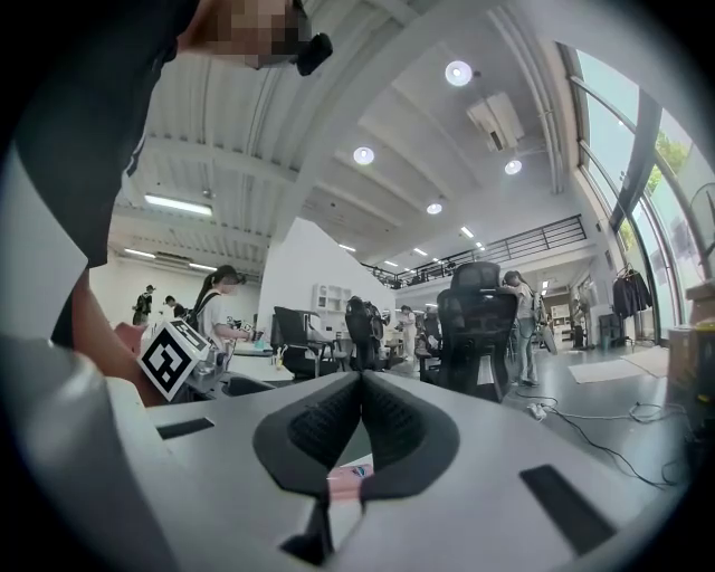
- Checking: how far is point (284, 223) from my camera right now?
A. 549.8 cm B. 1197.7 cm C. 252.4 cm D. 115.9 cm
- C
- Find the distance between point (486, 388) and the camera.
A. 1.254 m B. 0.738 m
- B
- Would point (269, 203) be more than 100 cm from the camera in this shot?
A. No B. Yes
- B
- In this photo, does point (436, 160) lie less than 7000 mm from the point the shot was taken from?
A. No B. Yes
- B
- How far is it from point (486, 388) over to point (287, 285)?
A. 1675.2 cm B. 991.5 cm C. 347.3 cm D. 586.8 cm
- C
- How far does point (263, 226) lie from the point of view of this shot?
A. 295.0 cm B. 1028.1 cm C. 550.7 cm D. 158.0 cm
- A
